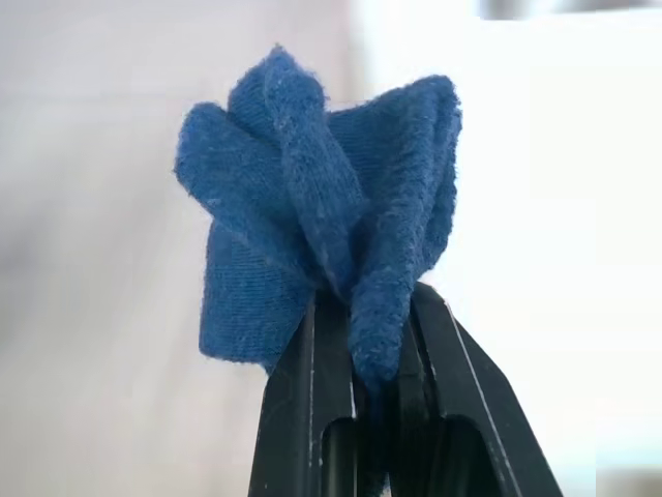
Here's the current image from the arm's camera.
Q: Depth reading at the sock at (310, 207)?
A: 3.0 inches
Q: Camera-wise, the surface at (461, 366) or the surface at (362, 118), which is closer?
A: The surface at (461, 366)
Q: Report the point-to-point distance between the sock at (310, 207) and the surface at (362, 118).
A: 1.3 inches
